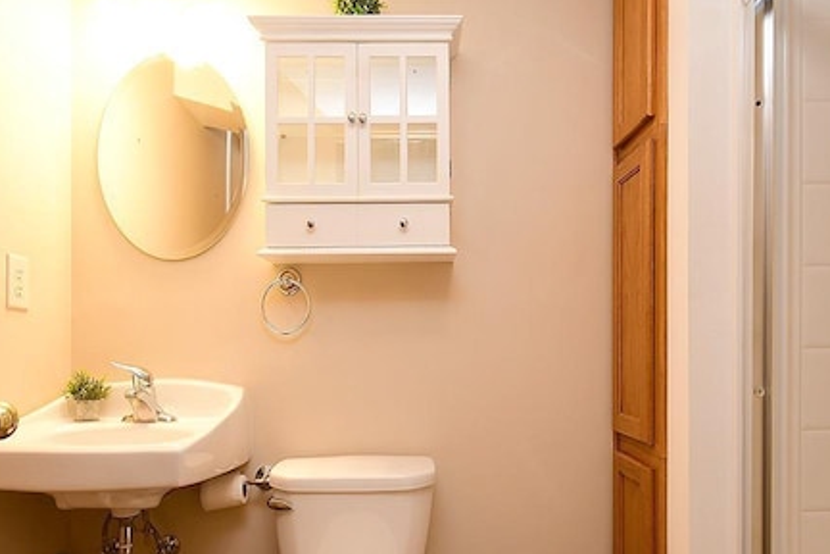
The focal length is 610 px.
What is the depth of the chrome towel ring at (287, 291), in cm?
169.2
